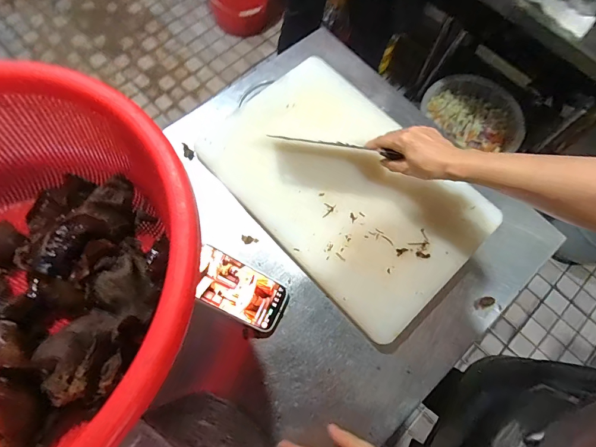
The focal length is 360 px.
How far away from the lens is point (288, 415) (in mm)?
496

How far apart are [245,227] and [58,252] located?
263 millimetres

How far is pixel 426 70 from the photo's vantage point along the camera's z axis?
1.590 metres

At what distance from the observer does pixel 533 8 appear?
0.850 metres

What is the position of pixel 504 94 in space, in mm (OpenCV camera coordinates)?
(774, -483, 1356)

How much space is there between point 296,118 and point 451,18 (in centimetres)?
103.6

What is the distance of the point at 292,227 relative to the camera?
567 millimetres

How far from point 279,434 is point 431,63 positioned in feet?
5.104

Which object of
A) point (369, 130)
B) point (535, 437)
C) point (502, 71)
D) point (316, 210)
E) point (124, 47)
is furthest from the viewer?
point (124, 47)

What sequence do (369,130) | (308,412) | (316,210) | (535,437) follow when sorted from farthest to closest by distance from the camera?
(369,130) > (316,210) > (308,412) > (535,437)

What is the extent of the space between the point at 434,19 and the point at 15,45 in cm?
176.2

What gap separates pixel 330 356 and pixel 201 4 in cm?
180.9

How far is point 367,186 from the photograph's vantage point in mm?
596

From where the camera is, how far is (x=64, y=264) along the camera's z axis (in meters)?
0.386

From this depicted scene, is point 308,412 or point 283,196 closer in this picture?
point 308,412

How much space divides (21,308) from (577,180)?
59.4 cm

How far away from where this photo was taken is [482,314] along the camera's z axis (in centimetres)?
55.3

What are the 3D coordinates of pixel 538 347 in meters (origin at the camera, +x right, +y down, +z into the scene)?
(0.860, 0.443, 1.291)

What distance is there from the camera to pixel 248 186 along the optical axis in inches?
23.24

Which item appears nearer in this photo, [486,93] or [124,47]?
[486,93]

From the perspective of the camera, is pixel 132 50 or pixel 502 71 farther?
pixel 132 50

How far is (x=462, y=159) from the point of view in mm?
456

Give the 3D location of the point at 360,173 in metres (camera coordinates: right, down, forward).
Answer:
(0.104, -0.082, 0.601)
